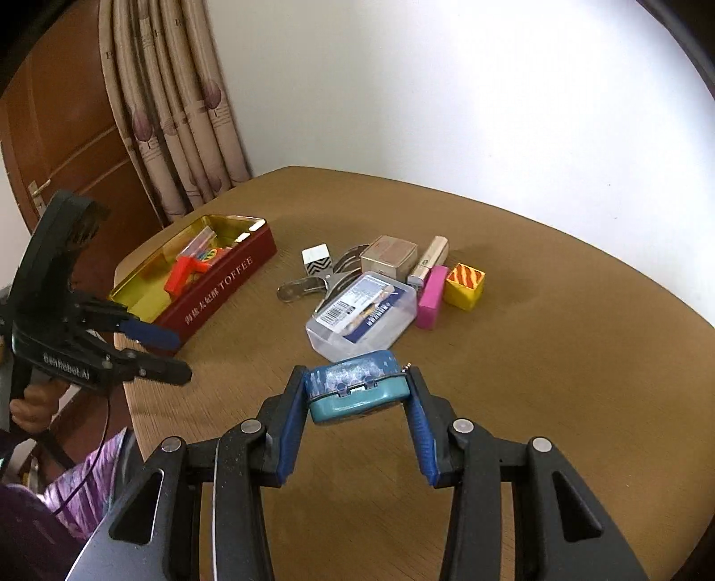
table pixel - <558, 358>
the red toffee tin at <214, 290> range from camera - 30 centimeters.
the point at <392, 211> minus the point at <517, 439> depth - 26 centimeters.
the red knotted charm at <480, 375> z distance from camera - Not found.
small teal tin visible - Yes.
